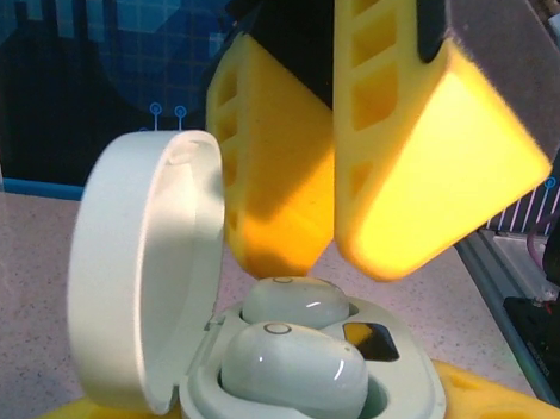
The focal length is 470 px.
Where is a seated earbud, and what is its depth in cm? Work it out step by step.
Pixel: (291, 366)
Edge pixels: (227, 350), (367, 388)
Size in pixels = sqrt((367 - 227)^2 + (388 - 350)^2) = 145 px
Actual size: about 2.0 cm
Distance = focal length * actual size / size in pixels = 470 * 2.0 / 145 = 6.5 cm
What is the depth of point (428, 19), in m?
0.073
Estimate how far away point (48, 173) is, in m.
0.728
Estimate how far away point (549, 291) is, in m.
0.551
